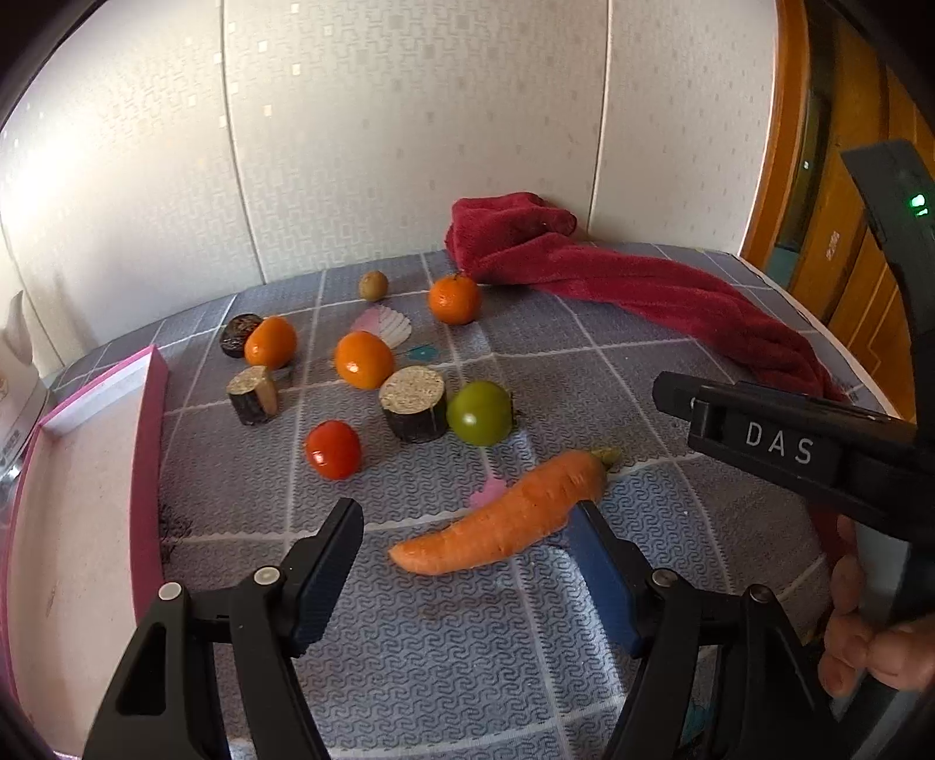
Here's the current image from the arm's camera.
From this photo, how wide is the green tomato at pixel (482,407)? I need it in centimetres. around 3.2 cm
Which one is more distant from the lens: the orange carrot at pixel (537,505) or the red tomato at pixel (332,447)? the red tomato
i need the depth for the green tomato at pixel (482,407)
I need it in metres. around 0.172 m
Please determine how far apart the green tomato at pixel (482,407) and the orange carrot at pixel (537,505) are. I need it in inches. around 2.2 in
